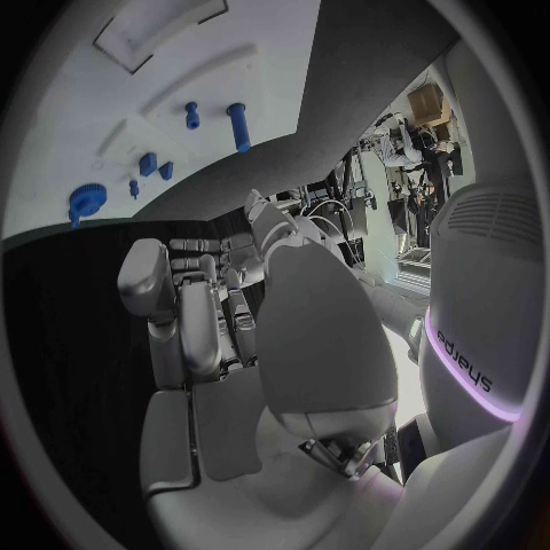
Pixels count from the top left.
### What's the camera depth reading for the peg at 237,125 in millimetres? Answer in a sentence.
The distance between the lens and the peg at 237,125 is 129 millimeters.

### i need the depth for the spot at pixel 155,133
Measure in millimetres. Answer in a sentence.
The estimated depth of the spot at pixel 155,133 from the camera is 110 millimeters.

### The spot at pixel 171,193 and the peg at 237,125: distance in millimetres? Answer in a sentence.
The straight-line distance between the spot at pixel 171,193 and the peg at 237,125 is 236 millimeters.

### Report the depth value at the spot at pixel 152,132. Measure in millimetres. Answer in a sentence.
The picture puts the spot at pixel 152,132 at a depth of 107 millimeters.

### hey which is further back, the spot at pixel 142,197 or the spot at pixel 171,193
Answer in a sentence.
Between the spot at pixel 171,193 and the spot at pixel 142,197, the one that lies farther from the camera is the spot at pixel 171,193.

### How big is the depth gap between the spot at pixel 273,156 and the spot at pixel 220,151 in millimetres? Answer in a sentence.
The depth offset of the spot at pixel 273,156 relative to the spot at pixel 220,151 is 93 millimeters.

